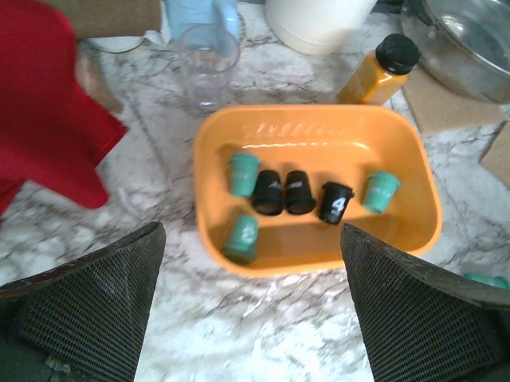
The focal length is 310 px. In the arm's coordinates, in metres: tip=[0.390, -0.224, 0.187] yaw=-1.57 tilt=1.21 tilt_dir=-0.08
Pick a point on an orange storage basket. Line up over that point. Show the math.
Orange storage basket: pixel (319, 119)
Where the gripper would land: (218, 258)
Offset right in the picture ~ 0.105 m
Offset up in the picture ~ 0.153 m
Picture right, in the arm's axes = (cos(yaw), sin(yaw)) = (cos(-1.57), sin(-1.57)) = (0.001, -1.000)
Picture up, in the arm's axes = (-sin(yaw), cos(yaw)) = (1.000, 0.001)
Move = offset right * picture right + offset up * picture up = 0.105 * (0.001, -1.000) + 0.153 * (1.000, 0.001) = (0.153, -0.105) m
Target = tip + move = (0.390, -0.224) + (0.153, -0.105) = (0.543, -0.329) m
Distance to move = sqrt(0.153**2 + (-0.105)**2) = 0.186 m
Lined up to begin with (within 0.02 m)? 0.186 >= 0.02, so no
